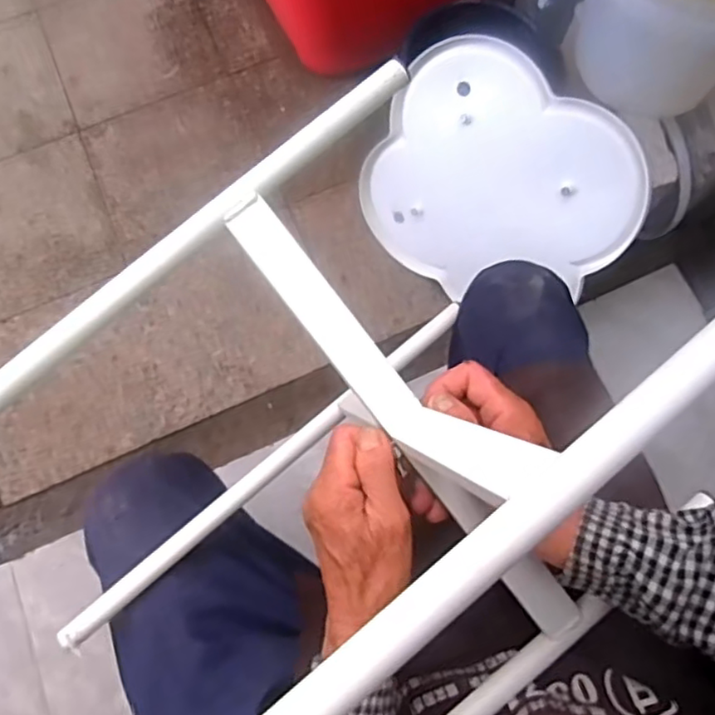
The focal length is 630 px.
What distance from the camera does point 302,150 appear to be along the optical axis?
16.52 inches

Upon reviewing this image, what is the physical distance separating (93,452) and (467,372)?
819 millimetres

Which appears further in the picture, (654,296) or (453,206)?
(654,296)

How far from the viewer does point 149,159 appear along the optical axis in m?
1.148

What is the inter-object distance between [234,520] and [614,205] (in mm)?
615

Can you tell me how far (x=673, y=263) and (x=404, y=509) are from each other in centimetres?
87.3

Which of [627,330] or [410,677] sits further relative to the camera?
[627,330]

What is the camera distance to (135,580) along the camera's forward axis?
0.578m

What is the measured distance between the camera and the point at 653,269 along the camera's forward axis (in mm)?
1067

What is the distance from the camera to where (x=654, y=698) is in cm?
43.0

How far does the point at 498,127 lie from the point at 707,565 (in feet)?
2.156

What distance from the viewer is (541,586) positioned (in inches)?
18.29

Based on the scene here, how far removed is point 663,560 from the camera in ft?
1.235

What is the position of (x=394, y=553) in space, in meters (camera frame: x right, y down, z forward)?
(0.024, 0.121, 0.405)

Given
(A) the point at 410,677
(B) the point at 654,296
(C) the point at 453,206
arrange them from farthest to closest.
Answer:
(B) the point at 654,296, (C) the point at 453,206, (A) the point at 410,677

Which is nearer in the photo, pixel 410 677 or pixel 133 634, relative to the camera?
pixel 410 677

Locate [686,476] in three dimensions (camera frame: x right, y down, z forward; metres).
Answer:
(0.521, 0.185, 0.994)

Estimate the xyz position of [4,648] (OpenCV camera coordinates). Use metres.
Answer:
(-0.517, 0.423, 1.000)

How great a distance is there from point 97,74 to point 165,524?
37.20 inches

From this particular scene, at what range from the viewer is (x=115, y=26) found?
1.189 m

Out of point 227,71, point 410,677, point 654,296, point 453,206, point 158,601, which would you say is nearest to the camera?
point 410,677

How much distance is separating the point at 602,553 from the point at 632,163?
1.879 feet

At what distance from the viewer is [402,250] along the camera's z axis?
107.0 centimetres
